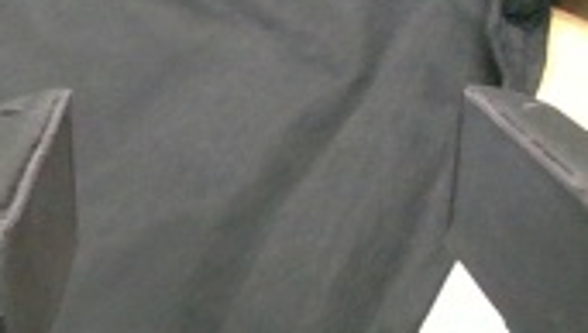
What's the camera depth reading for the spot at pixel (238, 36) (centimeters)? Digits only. 20.0
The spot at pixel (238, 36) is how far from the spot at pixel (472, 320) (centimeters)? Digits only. 9.1
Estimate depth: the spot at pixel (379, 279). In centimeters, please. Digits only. 17.4
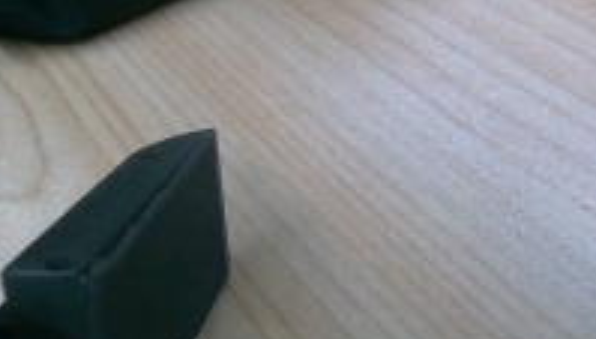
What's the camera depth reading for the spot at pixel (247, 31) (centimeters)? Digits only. 15.0
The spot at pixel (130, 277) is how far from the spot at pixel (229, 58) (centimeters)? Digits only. 8.4
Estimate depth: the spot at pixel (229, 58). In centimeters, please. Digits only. 14.8
